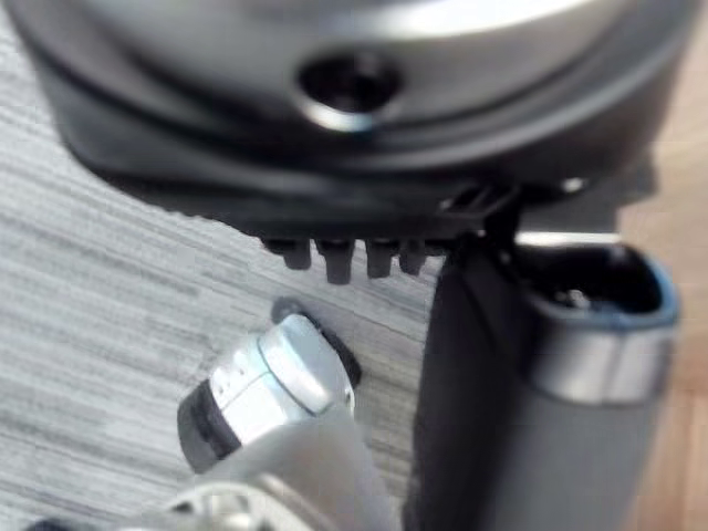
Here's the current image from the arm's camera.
The photo places point (58, 195) at a depth of 48.8 cm.
Point (197, 283) lies at roughly 52.6 cm from the camera.
The camera's distance to point (32, 254) comes out to 47.0 cm.
The depth gap between point (490, 513) and the farther point (24, 70) is 44.3 cm.
Measured in 3D, the distance from point (693, 101) to point (233, 282) is 56.4 cm.
Judging by eye, point (693, 101) is 23.0 cm from the camera.
The 3D distance between point (32, 254) and point (58, 195) comes to 9.5 cm.
The depth of point (233, 282) is 54.1 cm.
